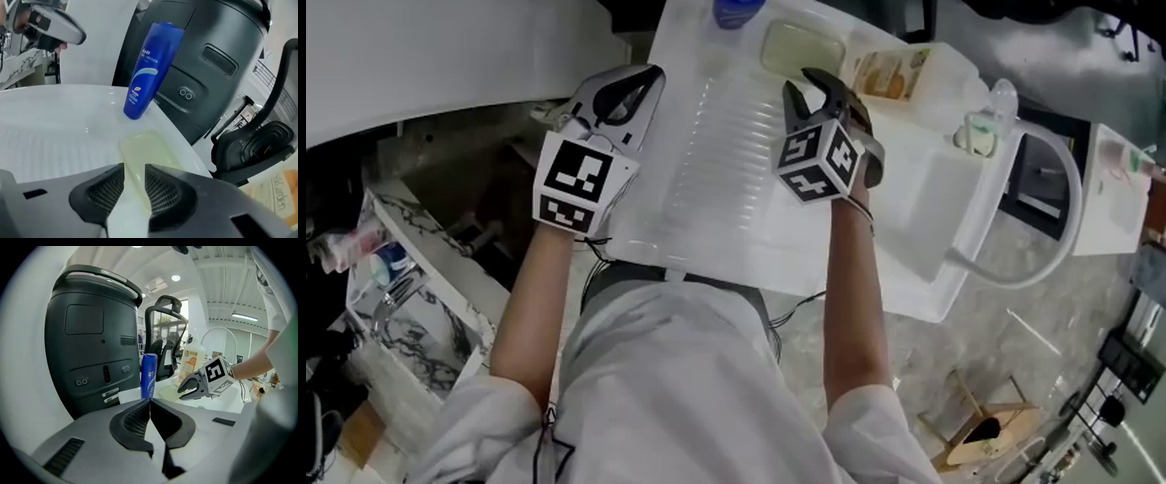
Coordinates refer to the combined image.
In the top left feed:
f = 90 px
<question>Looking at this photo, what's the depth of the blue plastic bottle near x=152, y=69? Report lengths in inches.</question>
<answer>approximately 5.3 in</answer>
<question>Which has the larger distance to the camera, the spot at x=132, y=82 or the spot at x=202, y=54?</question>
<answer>the spot at x=202, y=54</answer>
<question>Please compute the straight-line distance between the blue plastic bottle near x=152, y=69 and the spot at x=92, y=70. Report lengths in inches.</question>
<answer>approximately 13.9 in</answer>
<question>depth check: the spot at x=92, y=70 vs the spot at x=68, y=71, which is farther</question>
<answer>the spot at x=92, y=70</answer>
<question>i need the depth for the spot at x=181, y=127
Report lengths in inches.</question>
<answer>approximately 14.9 in</answer>
